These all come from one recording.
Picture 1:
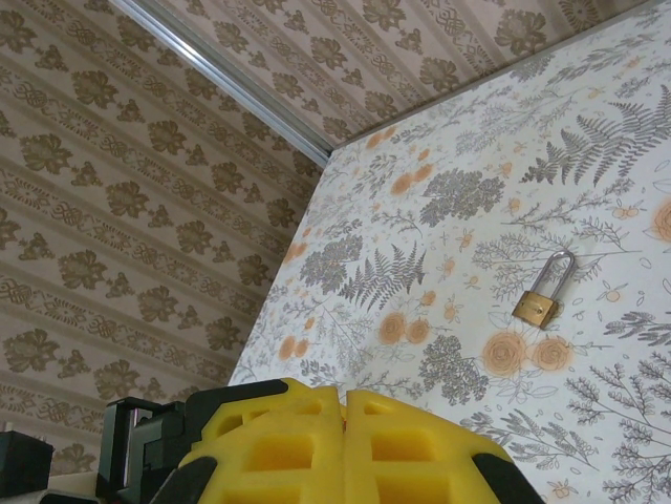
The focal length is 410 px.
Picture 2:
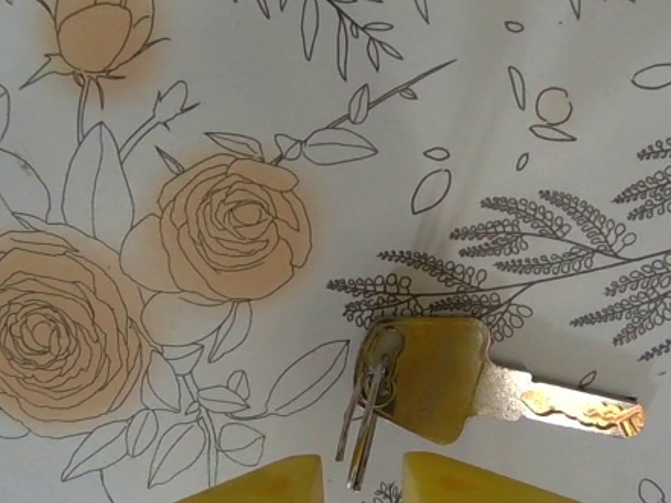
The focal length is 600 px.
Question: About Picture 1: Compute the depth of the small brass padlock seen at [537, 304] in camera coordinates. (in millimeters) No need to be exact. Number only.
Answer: 347

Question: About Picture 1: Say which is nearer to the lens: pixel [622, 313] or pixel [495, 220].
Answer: pixel [622, 313]

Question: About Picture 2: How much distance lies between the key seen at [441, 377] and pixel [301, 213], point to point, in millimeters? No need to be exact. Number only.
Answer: 38

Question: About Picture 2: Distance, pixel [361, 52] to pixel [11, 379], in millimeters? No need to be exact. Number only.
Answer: 88

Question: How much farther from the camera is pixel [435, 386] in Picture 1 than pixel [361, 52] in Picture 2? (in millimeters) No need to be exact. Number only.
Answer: 303

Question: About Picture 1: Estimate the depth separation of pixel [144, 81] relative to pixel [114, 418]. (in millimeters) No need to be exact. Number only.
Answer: 587

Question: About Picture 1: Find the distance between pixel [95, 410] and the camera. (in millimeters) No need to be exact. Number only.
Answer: 670

